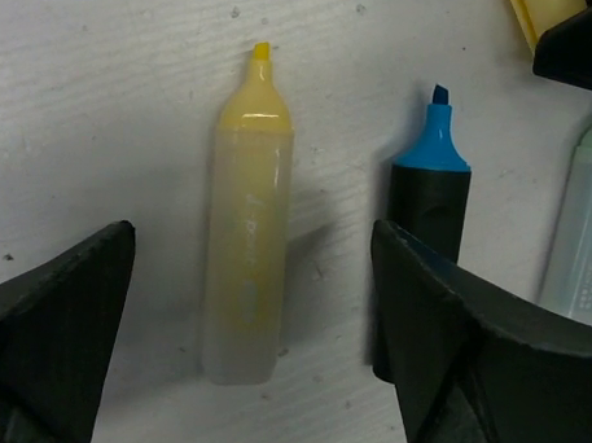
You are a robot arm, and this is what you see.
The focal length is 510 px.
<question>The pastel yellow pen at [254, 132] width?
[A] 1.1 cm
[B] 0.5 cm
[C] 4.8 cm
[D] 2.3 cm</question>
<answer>D</answer>
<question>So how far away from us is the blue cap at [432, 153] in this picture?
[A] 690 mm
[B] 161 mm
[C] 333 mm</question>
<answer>B</answer>
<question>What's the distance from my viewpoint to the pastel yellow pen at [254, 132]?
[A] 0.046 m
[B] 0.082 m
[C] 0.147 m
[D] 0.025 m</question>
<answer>C</answer>
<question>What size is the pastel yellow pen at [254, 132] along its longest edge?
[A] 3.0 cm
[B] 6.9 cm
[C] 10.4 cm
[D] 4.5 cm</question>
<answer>C</answer>
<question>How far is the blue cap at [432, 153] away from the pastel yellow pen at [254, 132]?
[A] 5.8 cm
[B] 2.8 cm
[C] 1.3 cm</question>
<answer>A</answer>
